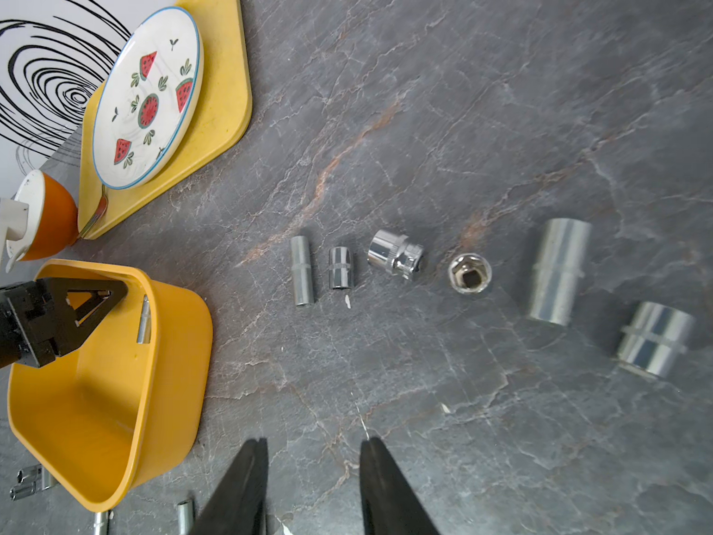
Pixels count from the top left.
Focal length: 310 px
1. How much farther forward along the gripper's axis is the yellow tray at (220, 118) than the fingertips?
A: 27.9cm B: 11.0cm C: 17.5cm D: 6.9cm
A
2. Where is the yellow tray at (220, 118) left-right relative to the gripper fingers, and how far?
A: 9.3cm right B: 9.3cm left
B
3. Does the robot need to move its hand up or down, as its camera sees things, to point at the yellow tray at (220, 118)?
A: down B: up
B
